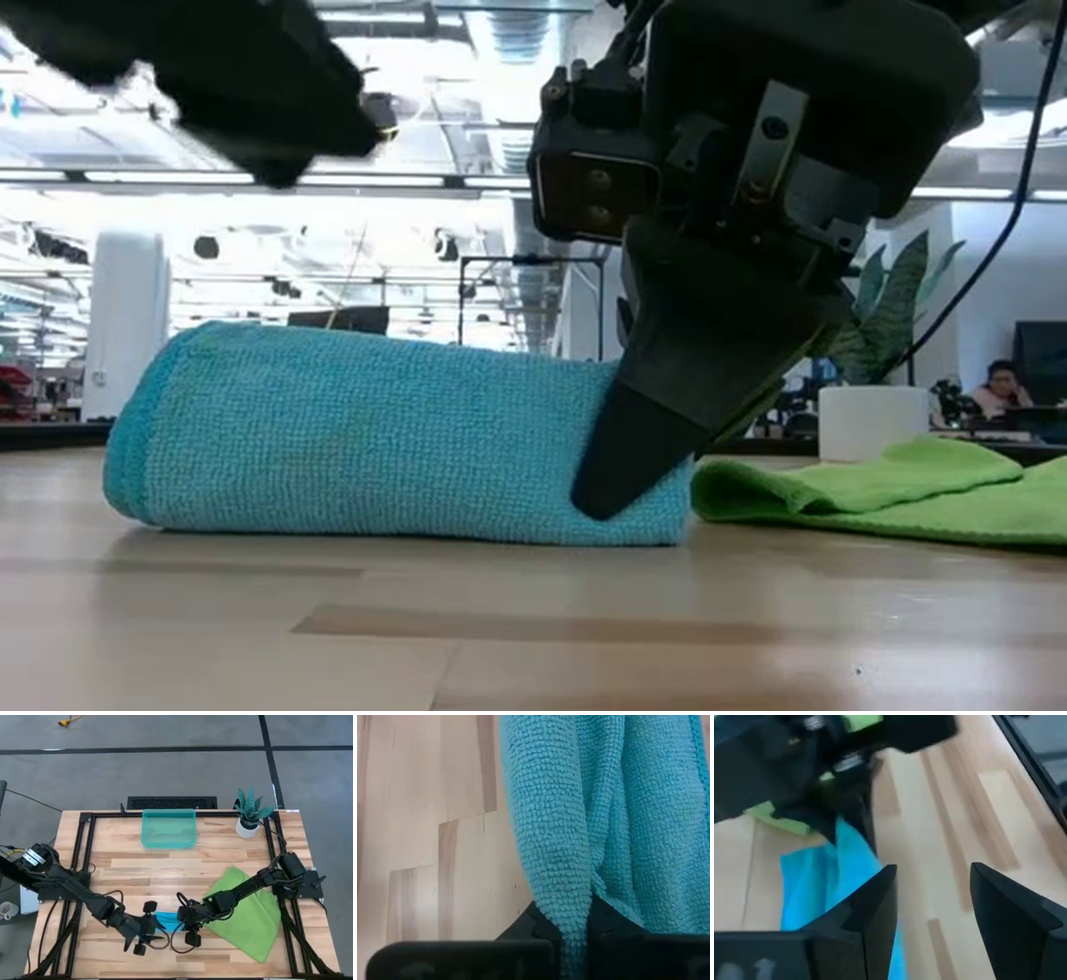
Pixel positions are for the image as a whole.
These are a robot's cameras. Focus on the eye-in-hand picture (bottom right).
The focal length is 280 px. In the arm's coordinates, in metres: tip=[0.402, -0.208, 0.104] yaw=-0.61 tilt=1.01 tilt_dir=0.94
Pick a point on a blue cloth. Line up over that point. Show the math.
Blue cloth: at (830, 884)
Going straight down, the gripper lands at: (917, 950)
Gap right in the picture: about -0.067 m
Gap up in the picture: about 0.047 m
Picture right, in the arm's axes = (cos(yaw), sin(yaw)) = (cos(-0.61), sin(-0.61)) = (0.820, -0.573)
Picture up, in the arm's axes = (-sin(yaw), cos(yaw)) = (0.573, 0.820)
Move = gap right * picture right + gap up * picture up = -0.067 * (0.820, -0.573) + 0.047 * (0.573, 0.820) = (-0.028, 0.077) m
Target = tip + move = (0.402, -0.208) + (-0.028, 0.077) = (0.374, -0.131) m
Distance to move = sqrt((-0.028)^2 + 0.077^2) = 0.082 m
Lined up before the move (within 0.02 m)? 0.082 >= 0.02, so no
